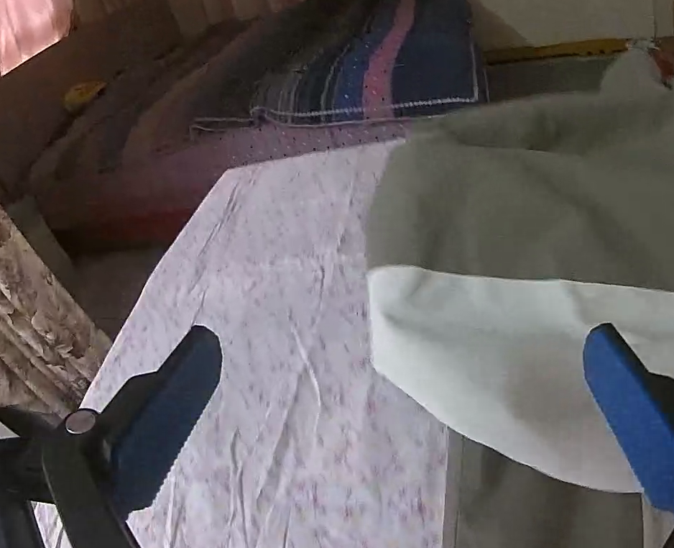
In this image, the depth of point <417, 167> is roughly 0.262 m.
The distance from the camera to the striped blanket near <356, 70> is 1.244 m.
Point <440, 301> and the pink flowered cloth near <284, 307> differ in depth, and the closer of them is point <440, 301>.
